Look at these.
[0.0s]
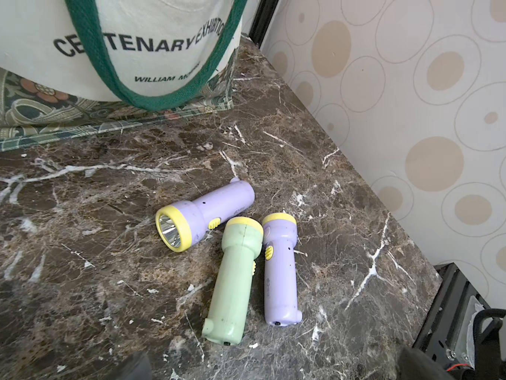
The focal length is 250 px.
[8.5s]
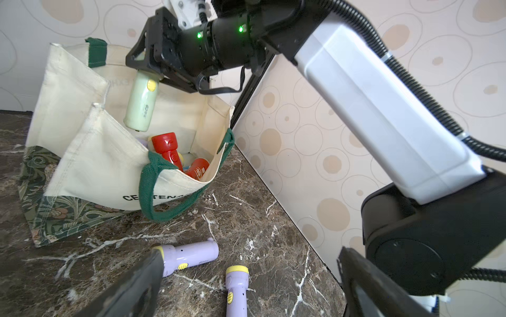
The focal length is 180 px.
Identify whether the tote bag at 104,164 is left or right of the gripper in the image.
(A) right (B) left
B

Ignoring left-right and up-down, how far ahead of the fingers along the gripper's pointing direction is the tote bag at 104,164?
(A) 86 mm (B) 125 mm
B

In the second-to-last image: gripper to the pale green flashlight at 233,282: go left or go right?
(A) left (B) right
A

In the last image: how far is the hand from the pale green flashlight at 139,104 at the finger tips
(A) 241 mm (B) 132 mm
A

